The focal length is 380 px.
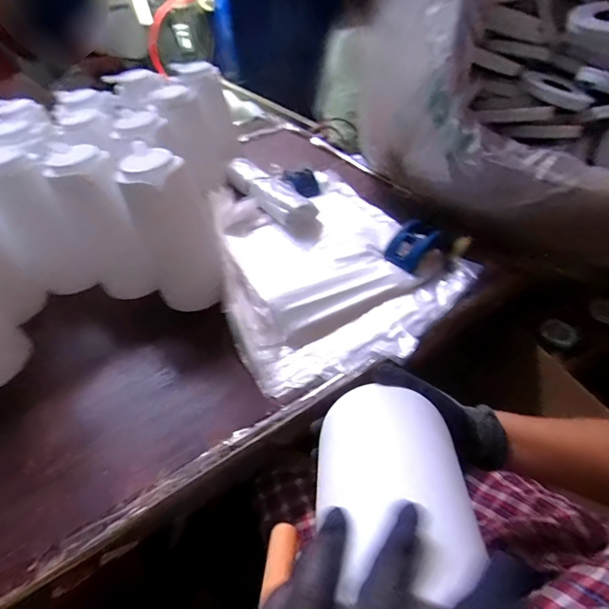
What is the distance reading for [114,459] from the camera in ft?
1.61

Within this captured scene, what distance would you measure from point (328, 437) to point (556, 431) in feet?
0.77

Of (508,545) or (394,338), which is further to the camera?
(394,338)

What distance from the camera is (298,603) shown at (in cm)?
17.4

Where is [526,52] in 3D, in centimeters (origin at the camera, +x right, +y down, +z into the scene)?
(53.3, -60.7, 91.1)

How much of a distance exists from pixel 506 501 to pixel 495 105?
74.8 cm

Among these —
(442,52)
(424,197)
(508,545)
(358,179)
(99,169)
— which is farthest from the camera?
(358,179)

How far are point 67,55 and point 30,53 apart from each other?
0.394 ft

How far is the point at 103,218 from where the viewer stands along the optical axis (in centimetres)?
59.6

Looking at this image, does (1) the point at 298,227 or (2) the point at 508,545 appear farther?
(1) the point at 298,227

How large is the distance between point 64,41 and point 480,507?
1823mm

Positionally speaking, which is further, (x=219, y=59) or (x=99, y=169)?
(x=219, y=59)

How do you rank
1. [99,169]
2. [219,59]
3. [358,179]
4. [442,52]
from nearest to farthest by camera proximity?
[99,169], [442,52], [358,179], [219,59]

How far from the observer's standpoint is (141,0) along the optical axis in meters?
1.79

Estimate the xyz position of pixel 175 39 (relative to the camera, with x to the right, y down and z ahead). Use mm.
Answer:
(-742, -1520, 2174)

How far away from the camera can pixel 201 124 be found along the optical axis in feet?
2.60

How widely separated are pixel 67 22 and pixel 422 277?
5.014ft

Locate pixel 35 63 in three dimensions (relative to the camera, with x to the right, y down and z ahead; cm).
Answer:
(-96.6, -86.6, 136.2)

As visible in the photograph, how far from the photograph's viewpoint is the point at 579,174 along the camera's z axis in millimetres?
632

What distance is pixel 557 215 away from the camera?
67.7 cm

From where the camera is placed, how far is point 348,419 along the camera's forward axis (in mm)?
374

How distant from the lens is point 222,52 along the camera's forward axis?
2224 millimetres

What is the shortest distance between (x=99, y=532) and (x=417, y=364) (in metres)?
0.55
